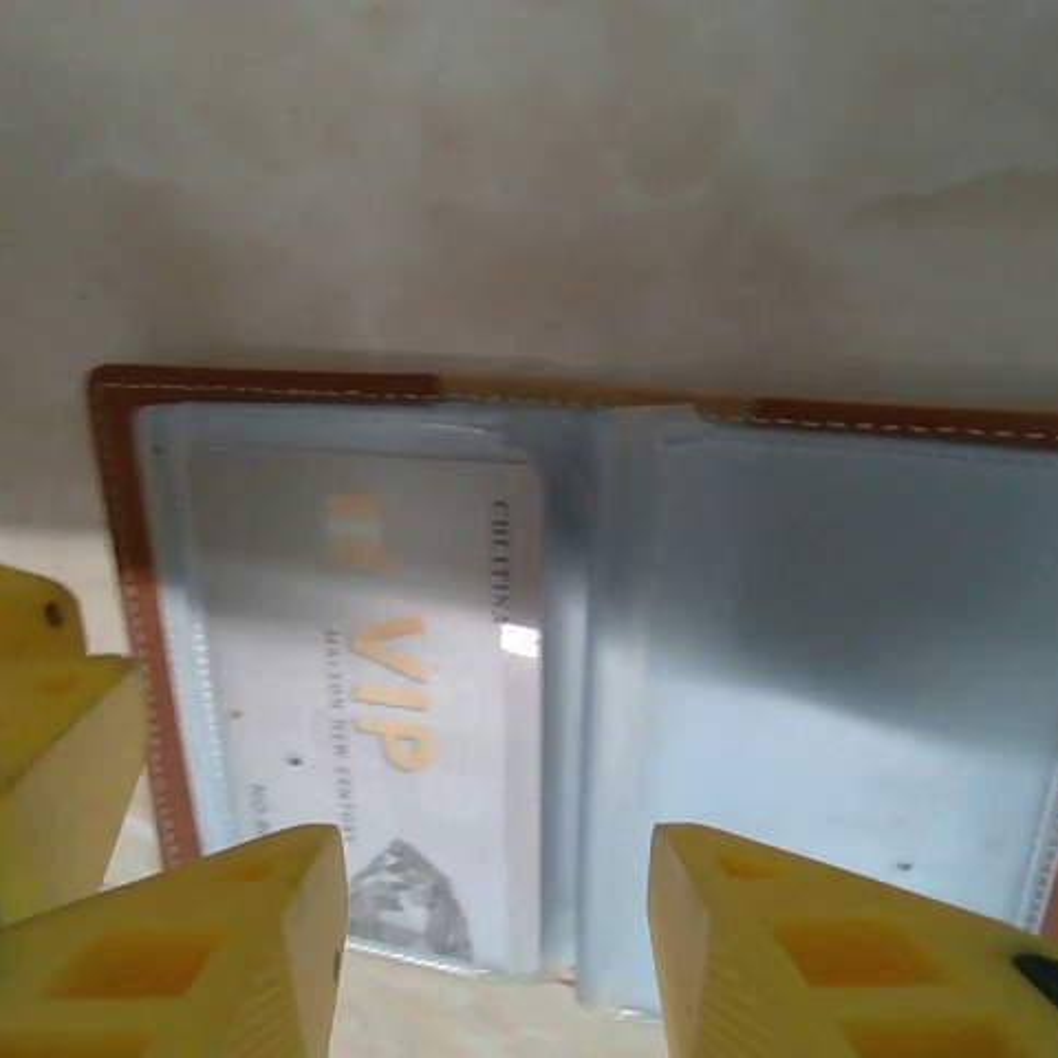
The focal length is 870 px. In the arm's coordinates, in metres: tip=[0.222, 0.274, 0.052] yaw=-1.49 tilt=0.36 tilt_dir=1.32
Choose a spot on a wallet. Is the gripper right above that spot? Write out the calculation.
Wallet: at (494, 627)
Where the gripper would land: (575, 713)
Gap right in the picture ≈ -0.012 m
Gap up in the picture ≈ 0.012 m
Picture right, in the arm's axes = (cos(yaw), sin(yaw)) = (cos(-1.49), sin(-1.49)) = (0.081, -0.997)
Picture up, in the arm's axes = (-sin(yaw), cos(yaw)) = (0.997, 0.081)
Move = gap right × picture right + gap up × picture up = -0.012 × (0.081, -0.997) + 0.012 × (0.997, 0.081) = (0.011, 0.013) m
New position = tip + move = (0.222, 0.274) + (0.011, 0.013) = (0.233, 0.287) m
Distance to move = √(0.011² + 0.013²) = 0.017 m
Lined up (within 0.02 m)? 0.017 < 0.02, so yes
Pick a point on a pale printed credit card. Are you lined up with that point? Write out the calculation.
Pale printed credit card: at (371, 583)
Where the gripper would land: (575, 713)
Gap right in the picture ≈ -0.032 m
Gap up in the picture ≈ 0.016 m
Picture right, in the arm's axes = (cos(yaw), sin(yaw)) = (cos(-1.49), sin(-1.49)) = (0.081, -0.997)
Picture up, in the arm's axes = (-sin(yaw), cos(yaw)) = (0.997, 0.081)
Move = gap right × picture right + gap up × picture up = -0.032 × (0.081, -0.997) + 0.016 × (0.997, 0.081) = (0.013, 0.033) m
New position = tip + move = (0.222, 0.274) + (0.013, 0.033) = (0.235, 0.307) m
Distance to move = √(0.013² + 0.033²) = 0.035 m
Lined up (within 0.02 m)? 0.035 ≥ 0.02, so no
